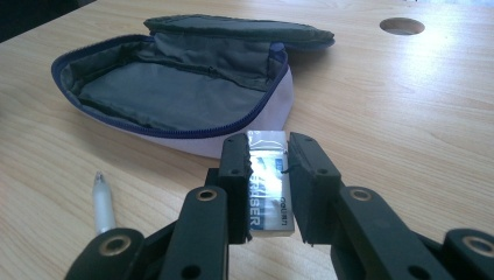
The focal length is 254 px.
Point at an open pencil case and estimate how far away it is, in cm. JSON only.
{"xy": [175, 88], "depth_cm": 25.6}
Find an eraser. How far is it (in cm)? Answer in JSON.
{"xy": [268, 185], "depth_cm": 9.2}
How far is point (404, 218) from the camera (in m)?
0.152
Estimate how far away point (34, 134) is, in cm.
24.0
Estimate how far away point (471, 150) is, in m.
0.179
